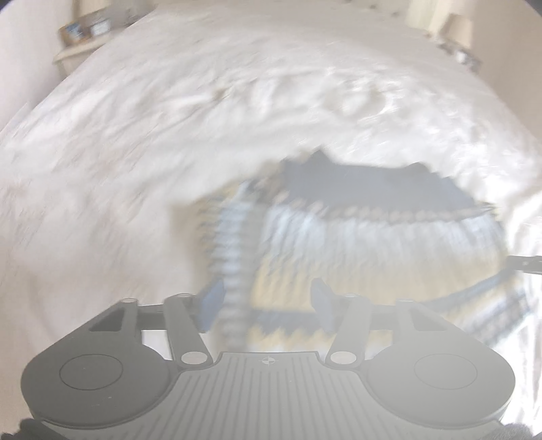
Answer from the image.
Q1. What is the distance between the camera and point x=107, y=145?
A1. 11.1 inches.

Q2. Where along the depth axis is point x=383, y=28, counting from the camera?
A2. 32.2 inches.

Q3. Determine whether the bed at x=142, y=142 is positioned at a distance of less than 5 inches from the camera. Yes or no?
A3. No.

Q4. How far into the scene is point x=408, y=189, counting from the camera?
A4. 11.0 inches.

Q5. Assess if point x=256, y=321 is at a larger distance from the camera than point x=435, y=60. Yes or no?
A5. No.

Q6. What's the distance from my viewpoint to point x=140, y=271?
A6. 7.9 inches.

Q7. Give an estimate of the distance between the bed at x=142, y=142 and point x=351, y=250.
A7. 11.0 inches.

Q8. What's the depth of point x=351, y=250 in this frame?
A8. 8.5 inches.

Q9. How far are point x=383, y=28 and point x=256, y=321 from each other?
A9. 51.5 inches.

